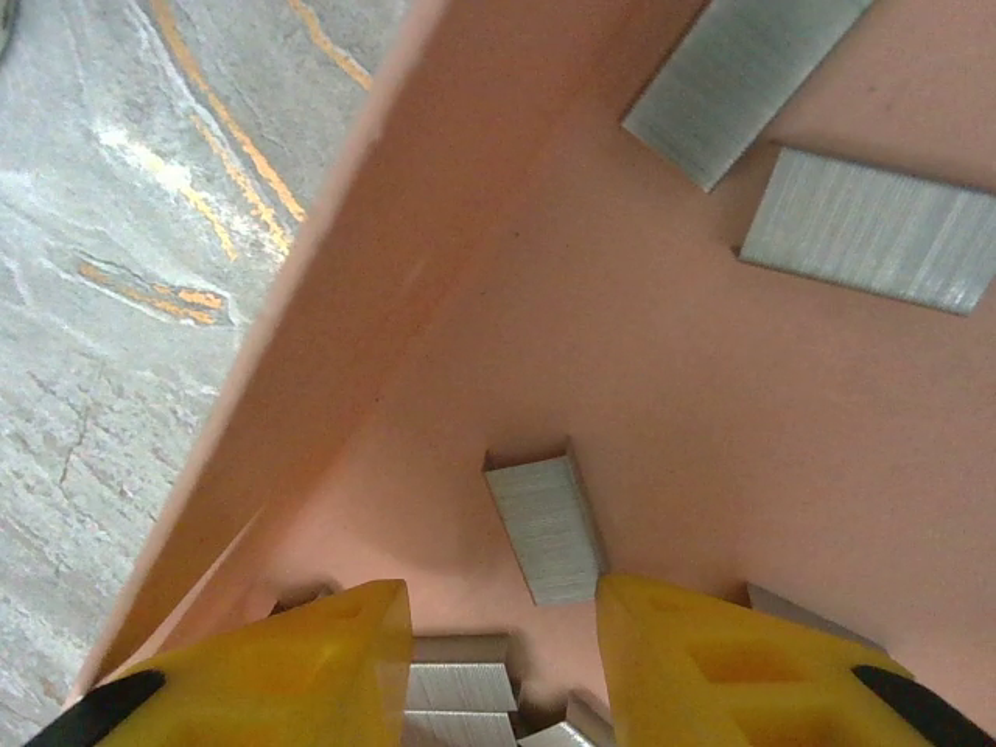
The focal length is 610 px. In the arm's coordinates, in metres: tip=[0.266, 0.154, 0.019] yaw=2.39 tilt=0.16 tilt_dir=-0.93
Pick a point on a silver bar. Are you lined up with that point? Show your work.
Silver bar: pixel (749, 53)
Where the gripper would land: (512, 577)
Offset right in the image ≈ 0.025 m
Offset up in the image ≈ 0.074 m
Image right, in the arm's axes = (cos(yaw), sin(yaw)) = (cos(2.39), sin(2.39)) = (-0.731, 0.683)
Image up, in the arm's axes = (-sin(yaw), cos(yaw)) = (-0.683, -0.731)
Move = offset right × image right + offset up × image up = 0.025 × (-0.731, 0.683) + 0.074 × (-0.683, -0.731) = (-0.069, -0.037) m
Goal = tip + move = (0.266, 0.154) + (-0.069, -0.037) = (0.197, 0.117) m
Length of the move = √((-0.069)² + (-0.037)²) = 0.078 m
Lined up (within 0.02 m)? 0.078 ≥ 0.02, so no
